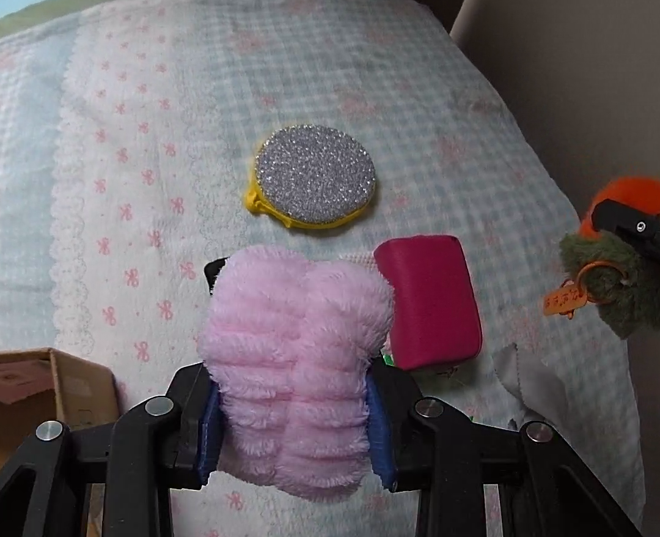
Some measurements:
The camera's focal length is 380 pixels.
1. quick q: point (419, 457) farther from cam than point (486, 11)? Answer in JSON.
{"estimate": false}
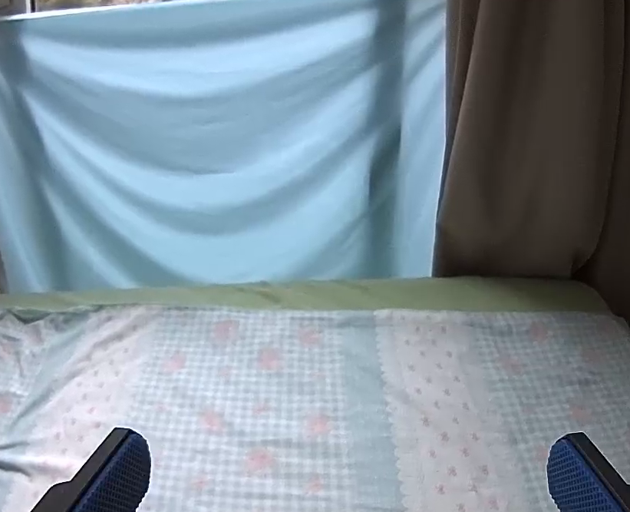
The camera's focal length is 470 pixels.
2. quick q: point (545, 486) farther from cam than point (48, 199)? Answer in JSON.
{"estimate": false}
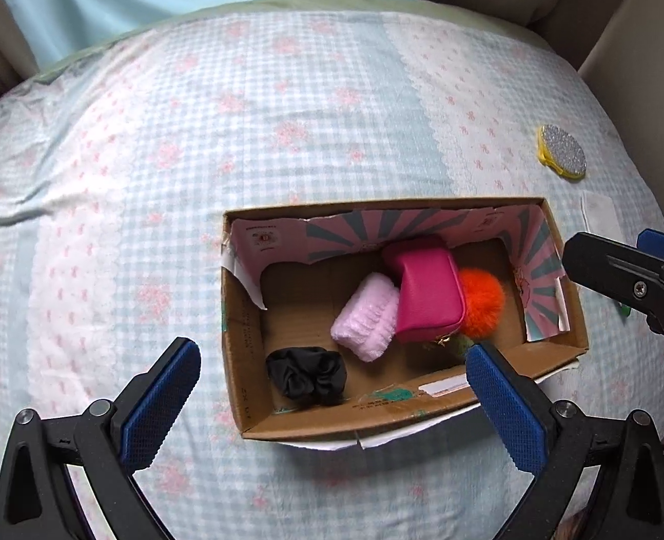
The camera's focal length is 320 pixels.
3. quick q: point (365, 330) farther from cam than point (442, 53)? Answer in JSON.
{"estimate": false}
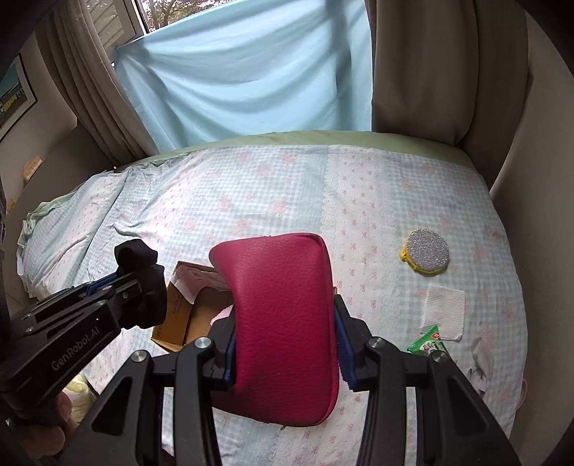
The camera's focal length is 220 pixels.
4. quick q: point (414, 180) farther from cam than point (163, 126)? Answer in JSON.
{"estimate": false}
